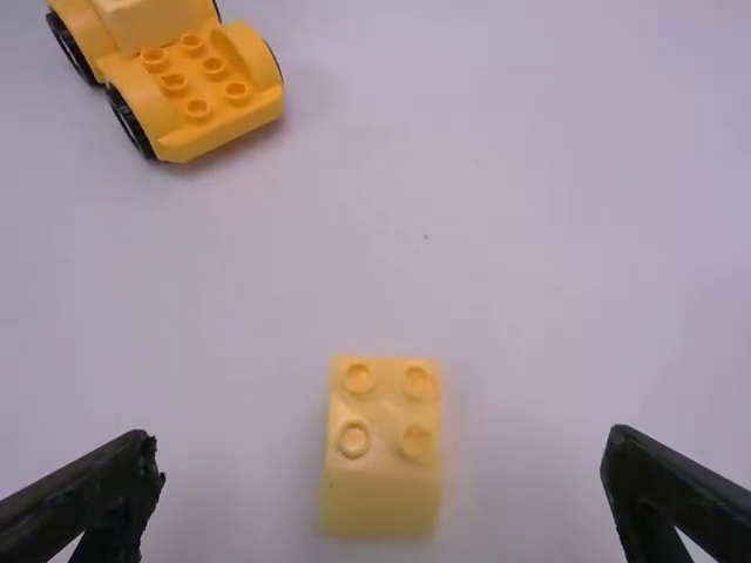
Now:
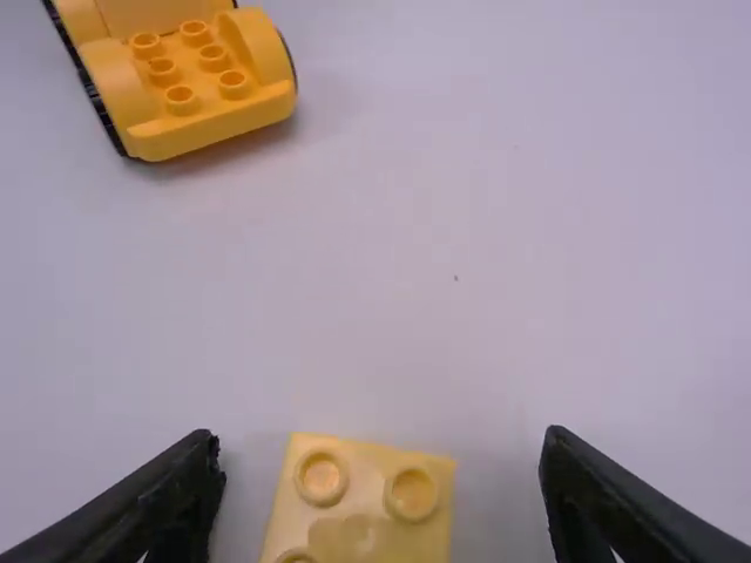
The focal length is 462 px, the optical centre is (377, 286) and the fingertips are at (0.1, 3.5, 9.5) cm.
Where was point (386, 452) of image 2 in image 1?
[397, 360]
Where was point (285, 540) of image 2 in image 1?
[341, 417]
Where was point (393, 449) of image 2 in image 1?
[401, 358]
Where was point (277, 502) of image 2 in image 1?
[331, 397]
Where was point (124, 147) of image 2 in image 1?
[155, 153]
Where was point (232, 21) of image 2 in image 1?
[227, 36]
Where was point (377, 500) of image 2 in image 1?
[395, 387]
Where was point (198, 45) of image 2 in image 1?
[196, 56]
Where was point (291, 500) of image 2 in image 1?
[341, 393]
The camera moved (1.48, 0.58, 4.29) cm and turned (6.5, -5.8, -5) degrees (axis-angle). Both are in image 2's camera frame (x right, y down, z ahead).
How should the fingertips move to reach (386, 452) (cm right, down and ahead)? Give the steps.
In image 1: (397, 360)
Lens distortion: small
Without the rotation = (397, 360) rotated by (-6.5, 5.8, 5) degrees = (436, 420)
Disparity in x = 436 - 386 = 50 px
Pixels from centre = 436 - 377 = 59 px
Depth = (focal length * move right - pixels from centre * move ahead) / disparity = (462 * 1.48 - 59 * 4.29) / 50 = (683.76 - 253.11) / 50 = 430.65 / 50 = 8.6 cm
Right of the camera = (x - centre x) * depth / focal length = (386 - 377) * 8.6 / 462 = 0.2 cm
Down from the camera = (y - centre y) * depth / focal length = (452 - 286) * 8.6 / 462 = 3.1 cm
From the fingertips = (right, down, depth) - fingertips = (0.2, 3.1, 8.6) - (0.1, 3.5, 9.5) = (0.1, -0.4, -0.9) cm
Between the fingers? yes
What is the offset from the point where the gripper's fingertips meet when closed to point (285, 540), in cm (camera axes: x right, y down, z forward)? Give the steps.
In image 1: (341, 417)
Lens distortion: small
Without the rotation = (341, 417) rotated by (-6.5, 5.8, 5) degrees = (373, 473)
Disparity in x = 373 - 285 = 88 px
Pixels from centre = 373 - 377 = -4 px
Depth = (focal length * move right - pixels from centre * move ahead) / disparity = (462 * 1.48 - (-4) * 4.29) / 88 = (683.76 - (-17.16)) / 88 = 700.92 / 88 = 8.0 cm
Right of the camera = (x - centre x) * depth / focal length = (285 - 377) * 8.0 / 462 = -1.6 cm
Down from the camera = (y - centre y) * depth / focal length = (540 - 286) * 8.0 / 462 = 4.4 cm
From the fingertips = (right, down, depth) - fingertips = (-1.6, 4.4, 8.0) - (0.1, 3.5, 9.5) = (-1.7, 0.9, -1.5) cm
Between the fingers? yes
